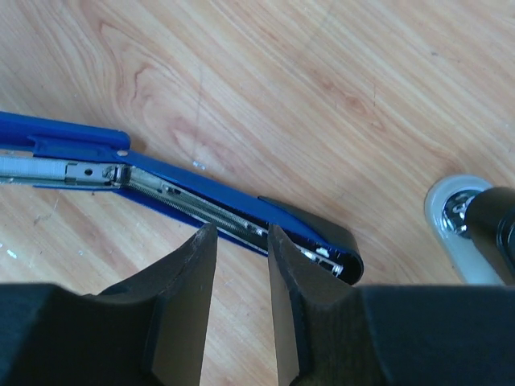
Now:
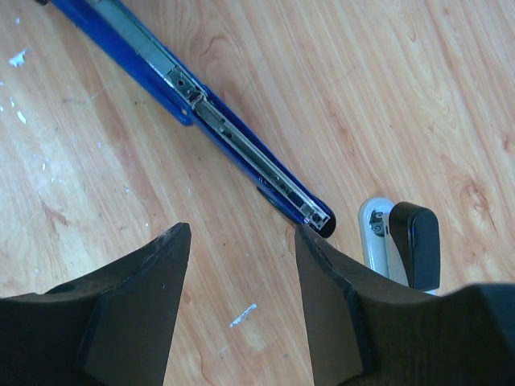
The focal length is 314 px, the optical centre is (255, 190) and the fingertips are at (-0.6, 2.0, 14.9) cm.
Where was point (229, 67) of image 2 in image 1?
[167, 98]
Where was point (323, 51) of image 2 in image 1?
[278, 2]
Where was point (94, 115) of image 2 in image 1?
[63, 224]
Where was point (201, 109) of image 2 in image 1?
[138, 176]
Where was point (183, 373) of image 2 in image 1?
out of view
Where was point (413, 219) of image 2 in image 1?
[509, 224]
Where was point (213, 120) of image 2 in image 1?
[154, 181]
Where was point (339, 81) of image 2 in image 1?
[320, 31]
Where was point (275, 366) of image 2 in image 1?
out of view
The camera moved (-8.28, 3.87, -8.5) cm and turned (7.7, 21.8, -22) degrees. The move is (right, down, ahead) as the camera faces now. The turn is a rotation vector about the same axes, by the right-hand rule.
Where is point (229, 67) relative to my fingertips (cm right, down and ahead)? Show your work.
Match in image 1: (167, 98)
Lens distortion: small
With the camera's turn undone = (167, 98) rotated by (-7.7, -21.8, 22) degrees = (68, 76)
Parallax in x = 68 - 229 = -161 px
Pixels from centre = 68 - 255 = -187 px
Depth = (focal length * move right - pixels from centre * move ahead) / parallax = (314 * (-8.28) - (-187) * (-8.5)) / (-161) = (-2599.92 - 1589.5) / (-161) = -4189.42 / (-161) = 26.0 cm
Right of the camera = (x - centre x) * depth / focal length = (229 - 255) * 26.0 / 314 = -2.2 cm
Down from the camera = (y - centre y) * depth / focal length = (67 - 190) * 26.0 / 314 = -10.2 cm
From the fingertips = (right, down, depth) - fingertips = (-2.2, -10.2, 26.0) - (-0.6, 2.0, 14.9) = (-1.6, -12.2, 11.1) cm
Between the fingers? no
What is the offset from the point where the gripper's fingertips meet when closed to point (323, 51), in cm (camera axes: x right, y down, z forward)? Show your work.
Match in image 1: (278, 2)
Lens distortion: small
With the camera's turn undone = (278, 2) rotated by (-7.7, -21.8, 22) degrees = (220, 53)
Parallax in x = 220 - 323 = -103 px
Pixels from centre = 220 - 255 = -35 px
Depth = (focal length * move right - pixels from centre * move ahead) / parallax = (314 * (-8.28) - (-35) * (-8.5)) / (-103) = (-2599.92 - 297.5) / (-103) = -2897.42 / (-103) = 28.1 cm
Right of the camera ≈ 6.1 cm
Down from the camera ≈ -12.7 cm
From the fingertips = (right, down, depth) - fingertips = (6.1, -12.7, 28.1) - (-0.6, 2.0, 14.9) = (6.7, -14.7, 13.2) cm
Between the fingers? no
